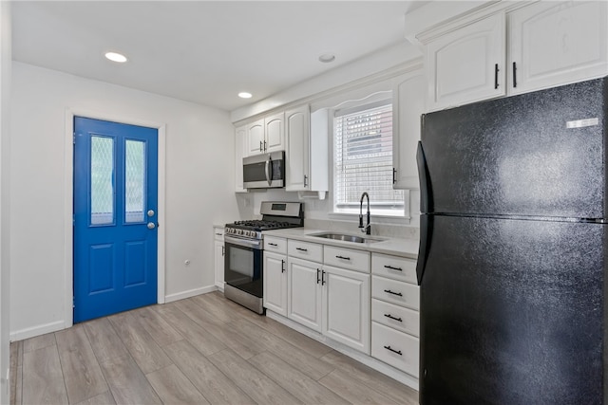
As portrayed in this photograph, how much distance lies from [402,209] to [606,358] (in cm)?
177

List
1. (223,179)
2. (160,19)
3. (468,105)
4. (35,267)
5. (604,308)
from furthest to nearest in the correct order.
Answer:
(223,179)
(35,267)
(160,19)
(468,105)
(604,308)

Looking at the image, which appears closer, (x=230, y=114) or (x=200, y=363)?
(x=200, y=363)

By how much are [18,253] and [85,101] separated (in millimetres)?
1537

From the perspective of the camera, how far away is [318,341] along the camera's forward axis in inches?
99.8

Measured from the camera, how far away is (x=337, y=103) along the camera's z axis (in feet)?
9.36

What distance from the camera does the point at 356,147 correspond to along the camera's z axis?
3.07 m

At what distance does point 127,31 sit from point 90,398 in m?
2.46

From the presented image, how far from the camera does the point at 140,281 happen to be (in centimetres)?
332

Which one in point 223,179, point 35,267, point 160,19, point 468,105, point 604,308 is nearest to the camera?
point 604,308

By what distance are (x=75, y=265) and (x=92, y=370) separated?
1.19 m

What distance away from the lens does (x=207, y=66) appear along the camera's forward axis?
2686 millimetres

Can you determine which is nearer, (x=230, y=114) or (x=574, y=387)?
(x=574, y=387)

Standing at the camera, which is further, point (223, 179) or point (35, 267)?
point (223, 179)

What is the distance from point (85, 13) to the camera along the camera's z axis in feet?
6.30

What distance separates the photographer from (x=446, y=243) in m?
1.37

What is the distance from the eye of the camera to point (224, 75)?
2869 millimetres

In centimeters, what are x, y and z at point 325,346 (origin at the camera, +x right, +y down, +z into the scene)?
(18, 120, 246)

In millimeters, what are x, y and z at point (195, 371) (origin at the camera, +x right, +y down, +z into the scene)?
(-779, 1211, 2113)

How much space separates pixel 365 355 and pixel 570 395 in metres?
1.33

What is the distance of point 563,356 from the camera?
107cm

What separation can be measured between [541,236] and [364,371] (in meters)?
1.55

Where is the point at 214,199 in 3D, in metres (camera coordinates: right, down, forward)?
(-1.20, -0.04, 3.95)
